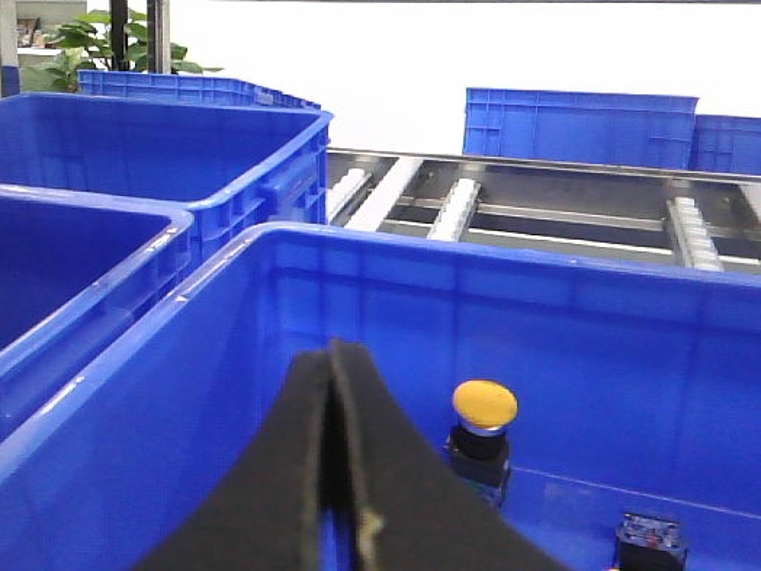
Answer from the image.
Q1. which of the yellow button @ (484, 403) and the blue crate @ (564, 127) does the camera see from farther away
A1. blue crate

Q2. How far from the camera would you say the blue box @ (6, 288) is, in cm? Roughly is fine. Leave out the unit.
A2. 59

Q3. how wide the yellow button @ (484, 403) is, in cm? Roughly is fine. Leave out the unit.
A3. 4

